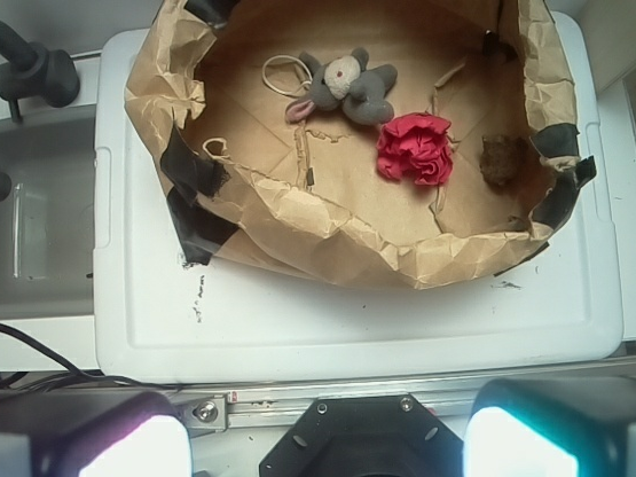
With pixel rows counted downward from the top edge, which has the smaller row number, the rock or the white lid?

The rock

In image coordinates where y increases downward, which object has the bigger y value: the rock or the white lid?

The white lid

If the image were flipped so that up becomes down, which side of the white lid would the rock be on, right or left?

Right

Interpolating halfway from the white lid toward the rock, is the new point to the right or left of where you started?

Right

